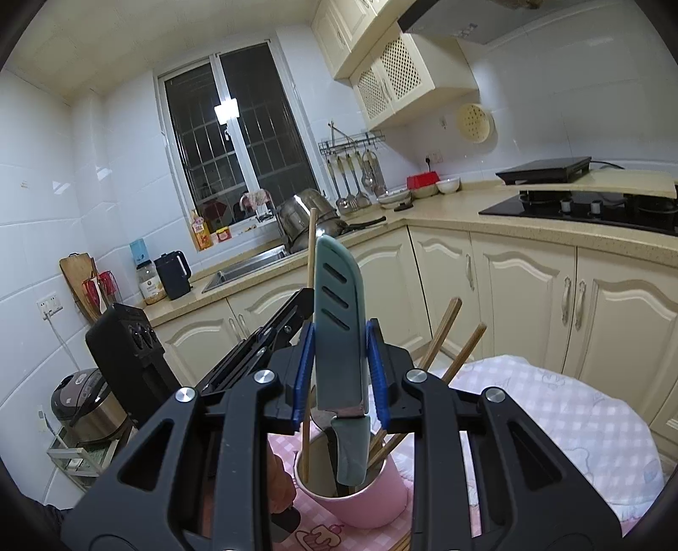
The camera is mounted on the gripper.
depth from camera for the spot at (426, 76)
Measure in m. -> Roughly 0.92 m.
I need to know: is the spot at (287, 127) over 0.8 m from the camera? Yes or no? -> Yes.
Distance from the spot at (224, 200) to the spot at (299, 133)? Measure in m. -> Just about 0.67 m.
distance camera the spot at (224, 200)
Measure in m. -> Close to 1.55 m.
what is distance between the spot at (426, 76) and the spot at (287, 127)
Measure in m. -> Around 1.00 m.
